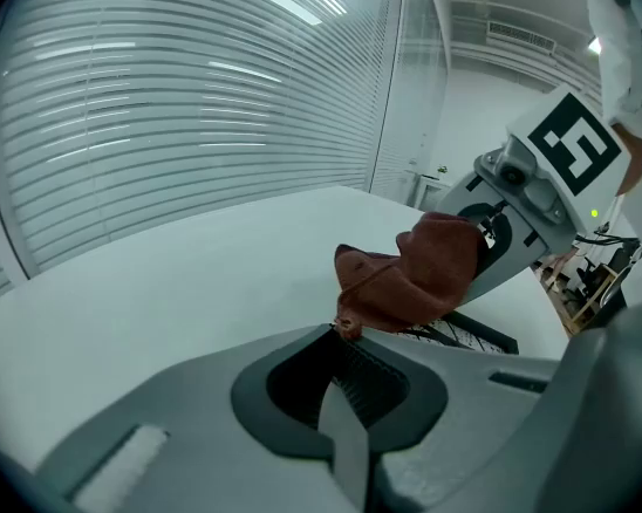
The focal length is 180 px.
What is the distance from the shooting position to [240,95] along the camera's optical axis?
24.5 centimetres

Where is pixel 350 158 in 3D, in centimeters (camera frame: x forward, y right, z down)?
(60.7, 11.0, -37.3)

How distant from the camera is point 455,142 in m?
1.771

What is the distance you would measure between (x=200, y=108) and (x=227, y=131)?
0.067m

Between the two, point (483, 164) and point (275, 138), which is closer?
point (483, 164)

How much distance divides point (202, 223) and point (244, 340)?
23.6 cm

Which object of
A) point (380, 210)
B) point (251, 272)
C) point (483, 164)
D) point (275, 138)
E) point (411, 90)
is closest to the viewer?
point (483, 164)

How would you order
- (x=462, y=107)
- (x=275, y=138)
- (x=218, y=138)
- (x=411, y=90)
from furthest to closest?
1. (x=462, y=107)
2. (x=411, y=90)
3. (x=275, y=138)
4. (x=218, y=138)

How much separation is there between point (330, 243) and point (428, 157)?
247.4cm

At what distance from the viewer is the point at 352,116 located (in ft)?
1.625

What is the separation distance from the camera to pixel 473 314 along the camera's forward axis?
0.585 feet

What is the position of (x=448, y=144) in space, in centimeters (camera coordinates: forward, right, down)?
(182.4, 176.5, -155.5)

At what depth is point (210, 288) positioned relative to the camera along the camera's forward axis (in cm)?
16.9

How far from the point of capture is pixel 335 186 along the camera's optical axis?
0.583 meters

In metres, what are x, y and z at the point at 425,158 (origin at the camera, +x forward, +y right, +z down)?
(1.769, 1.288, -1.205)

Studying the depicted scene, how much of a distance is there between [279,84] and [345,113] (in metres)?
0.269

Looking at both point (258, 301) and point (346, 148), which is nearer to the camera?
point (258, 301)

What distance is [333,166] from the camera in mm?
554

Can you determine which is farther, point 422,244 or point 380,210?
point 380,210

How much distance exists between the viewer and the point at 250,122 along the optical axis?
0.954 ft

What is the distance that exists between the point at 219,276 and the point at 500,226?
28.1 centimetres

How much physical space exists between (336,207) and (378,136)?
56.6cm

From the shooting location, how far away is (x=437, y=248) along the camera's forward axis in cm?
12.4
